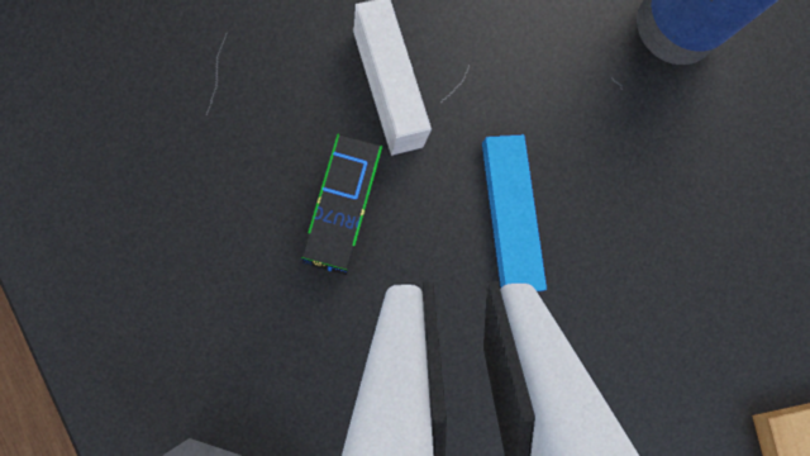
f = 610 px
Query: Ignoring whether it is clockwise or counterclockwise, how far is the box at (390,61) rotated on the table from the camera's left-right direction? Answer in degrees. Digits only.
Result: 73
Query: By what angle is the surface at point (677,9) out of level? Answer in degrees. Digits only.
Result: 90
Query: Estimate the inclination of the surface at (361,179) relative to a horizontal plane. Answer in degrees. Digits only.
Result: 0
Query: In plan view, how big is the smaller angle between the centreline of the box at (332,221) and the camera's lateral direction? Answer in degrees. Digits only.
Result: 76
